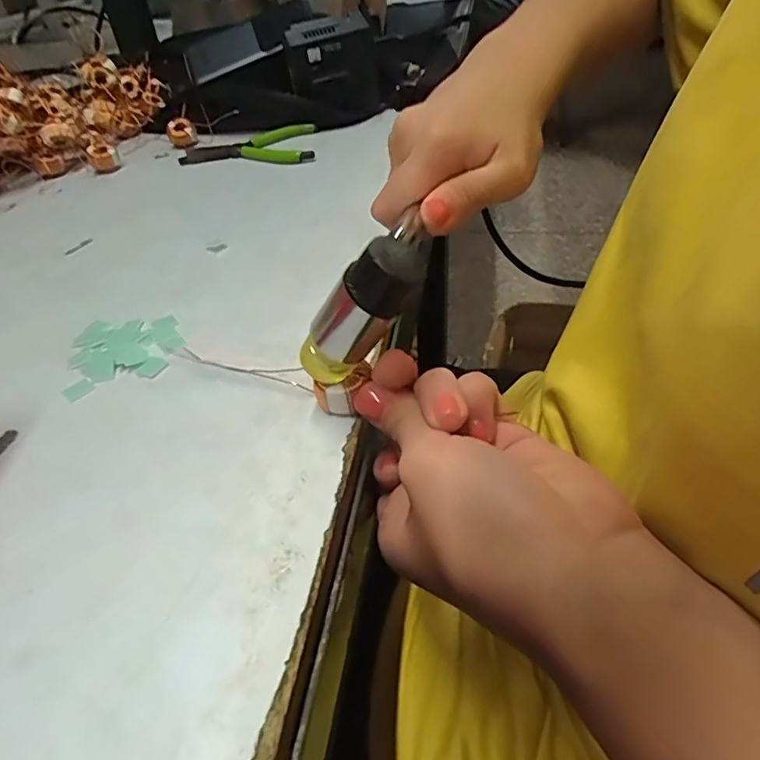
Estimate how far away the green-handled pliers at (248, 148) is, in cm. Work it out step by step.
Opposite edges: (178, 158), (314, 157)
Real span parallel to the image plane ≈ 11.9 cm
Span in the image = sqrt((314 - 178)^2 + (158 - 157)^2) = 136 px
Focal length ≈ 530 px
Depth = focal length * real span / span in the image = 530 * 11.9 / 136 = 46.4 cm
